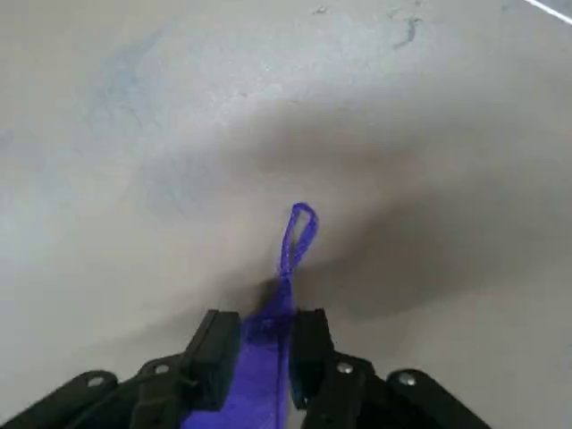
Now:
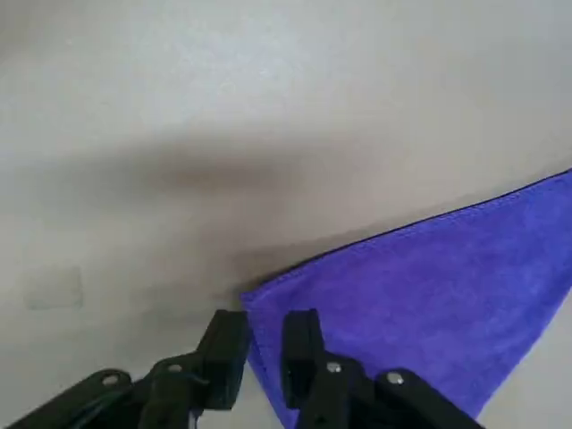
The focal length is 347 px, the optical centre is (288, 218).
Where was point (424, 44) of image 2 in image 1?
[21, 290]
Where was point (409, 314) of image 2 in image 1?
out of view
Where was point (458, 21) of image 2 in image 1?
[42, 267]
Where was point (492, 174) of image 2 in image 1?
hidden
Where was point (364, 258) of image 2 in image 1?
out of view
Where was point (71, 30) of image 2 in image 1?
out of view
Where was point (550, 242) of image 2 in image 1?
out of view
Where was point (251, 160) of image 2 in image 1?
out of view
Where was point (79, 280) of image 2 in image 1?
out of view
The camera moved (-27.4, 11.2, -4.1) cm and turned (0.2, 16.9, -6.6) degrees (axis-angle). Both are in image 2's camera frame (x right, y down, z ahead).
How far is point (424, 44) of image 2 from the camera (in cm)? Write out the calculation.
Same point in image 1: (21, 290)
Lens distortion: small
With the camera's turn undone = (21, 290) rotated by (-0.2, -16.9, 6.6) degrees = (-209, 268)
Disparity in x = -209 − 424 = -633 px
Pixels from centre = -209 − 288 = -497 px
Depth = (focal length × move right − pixels from centre × move ahead) / disparity = (347 × (-27.4) − (-497) × (-4.1)) / (-633) = (-9507.8 − 2037.7) / (-633) = -11545.5 / (-633) = 18.2 cm
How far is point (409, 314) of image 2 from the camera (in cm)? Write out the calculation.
Same point in image 1: out of view, so can't triangulate
Estimated depth ≈ 22.3 cm
